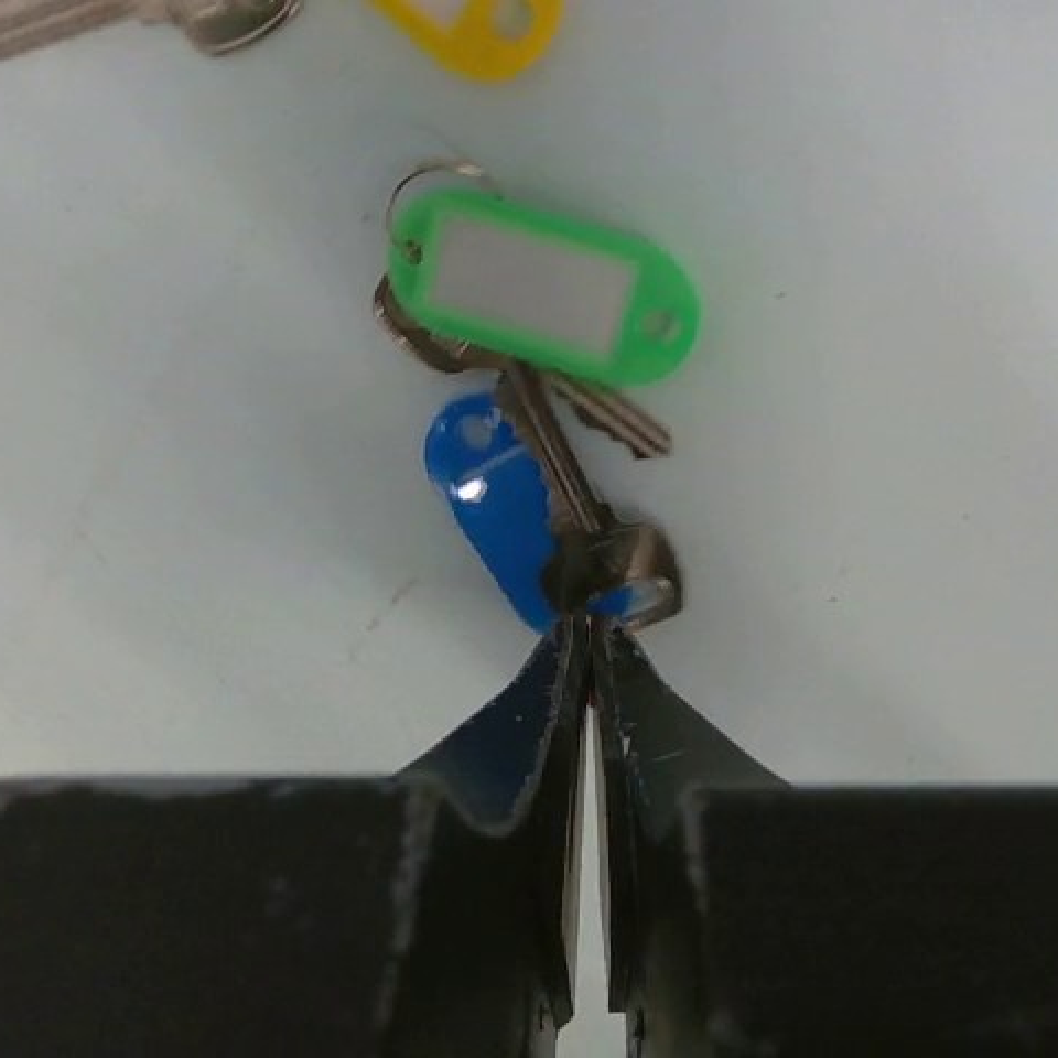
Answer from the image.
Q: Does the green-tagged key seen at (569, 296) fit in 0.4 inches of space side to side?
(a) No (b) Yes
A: a
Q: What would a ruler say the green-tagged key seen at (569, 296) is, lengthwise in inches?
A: 2 inches
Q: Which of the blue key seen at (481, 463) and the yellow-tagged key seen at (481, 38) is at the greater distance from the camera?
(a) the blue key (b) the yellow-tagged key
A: a
